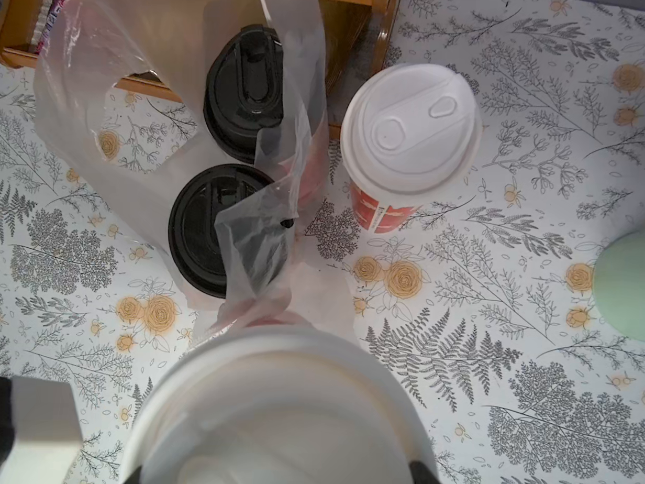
[request] How wide does the white lid located at (412, 118) measure?
[reply] 3.4 in
[request] Estimate depth: the white lid located at (412, 118).
[reply] 8.8 in
